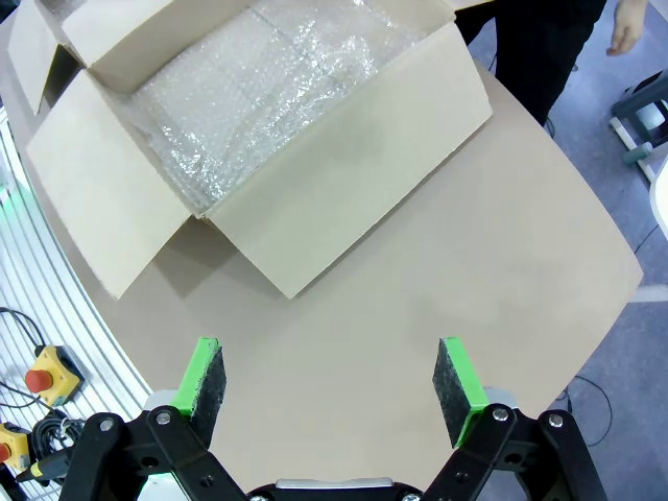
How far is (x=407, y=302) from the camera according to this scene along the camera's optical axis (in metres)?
0.41

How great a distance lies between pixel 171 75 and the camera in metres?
0.44

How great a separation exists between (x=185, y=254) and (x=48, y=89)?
1.320 ft

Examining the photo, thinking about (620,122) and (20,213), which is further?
(620,122)

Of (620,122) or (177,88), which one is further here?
(620,122)

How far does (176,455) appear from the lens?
0.08m

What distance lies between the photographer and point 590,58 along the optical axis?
1.39 m

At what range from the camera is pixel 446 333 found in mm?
412

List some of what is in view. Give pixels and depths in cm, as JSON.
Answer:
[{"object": "tan tabletop", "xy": [418, 271], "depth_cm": 41.9}]

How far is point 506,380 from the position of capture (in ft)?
1.33

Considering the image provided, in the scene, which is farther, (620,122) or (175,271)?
(620,122)

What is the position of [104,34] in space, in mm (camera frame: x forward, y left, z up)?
(352, 288, 279)

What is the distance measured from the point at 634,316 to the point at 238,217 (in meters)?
1.66

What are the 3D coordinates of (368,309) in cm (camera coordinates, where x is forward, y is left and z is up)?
(41.4, -3.8, -5.7)

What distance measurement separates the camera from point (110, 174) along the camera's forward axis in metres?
0.33

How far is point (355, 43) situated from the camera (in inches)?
17.53

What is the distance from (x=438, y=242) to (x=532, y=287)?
13.4cm

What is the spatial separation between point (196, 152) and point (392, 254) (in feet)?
0.85
